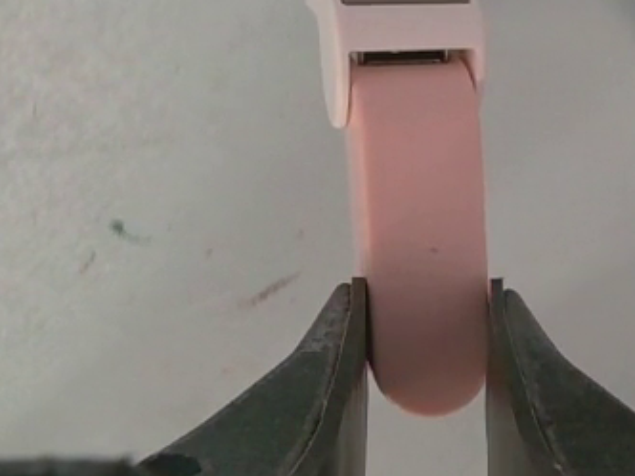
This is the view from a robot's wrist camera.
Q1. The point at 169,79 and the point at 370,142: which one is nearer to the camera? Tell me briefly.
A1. That would be the point at 370,142.

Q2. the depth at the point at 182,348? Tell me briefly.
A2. Depth: 28.5 centimeters.

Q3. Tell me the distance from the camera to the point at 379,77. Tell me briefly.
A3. It's roughly 14.1 centimeters from the lens.

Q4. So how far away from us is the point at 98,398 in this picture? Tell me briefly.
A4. 30.4 centimeters or so.

